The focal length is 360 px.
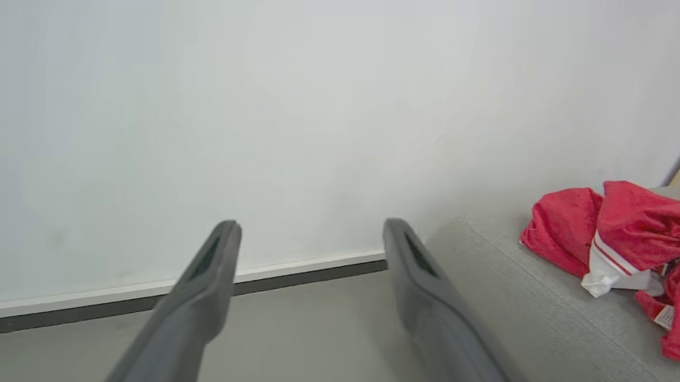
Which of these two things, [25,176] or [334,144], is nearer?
[25,176]

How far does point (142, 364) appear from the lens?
0.199ft

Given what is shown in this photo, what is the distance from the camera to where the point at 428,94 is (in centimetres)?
74.9

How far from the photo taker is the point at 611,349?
0.43 m

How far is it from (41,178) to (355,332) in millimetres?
650

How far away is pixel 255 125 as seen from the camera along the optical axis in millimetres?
606

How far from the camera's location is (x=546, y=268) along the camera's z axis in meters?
0.52

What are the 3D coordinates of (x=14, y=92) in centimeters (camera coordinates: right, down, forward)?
(-43.1, -13.3, 42.2)

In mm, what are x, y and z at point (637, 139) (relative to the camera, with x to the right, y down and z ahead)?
(971, -168, 1231)

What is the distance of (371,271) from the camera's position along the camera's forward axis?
95.2 cm

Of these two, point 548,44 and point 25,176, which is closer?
point 25,176

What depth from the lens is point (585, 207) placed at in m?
0.52

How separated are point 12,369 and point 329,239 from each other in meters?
0.64

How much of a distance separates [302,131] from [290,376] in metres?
0.46

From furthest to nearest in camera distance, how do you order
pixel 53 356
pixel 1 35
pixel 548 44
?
pixel 548 44 → pixel 53 356 → pixel 1 35

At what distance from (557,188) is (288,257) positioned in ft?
2.86

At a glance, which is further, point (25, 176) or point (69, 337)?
point (69, 337)

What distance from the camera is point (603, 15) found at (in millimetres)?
863

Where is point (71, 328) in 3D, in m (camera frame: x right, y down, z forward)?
(-0.508, 0.261, 0.604)

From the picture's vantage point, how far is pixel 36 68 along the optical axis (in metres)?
0.42

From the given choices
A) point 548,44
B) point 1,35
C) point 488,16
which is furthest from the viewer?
point 548,44

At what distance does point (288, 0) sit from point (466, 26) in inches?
14.33

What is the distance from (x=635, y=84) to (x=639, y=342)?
0.93m
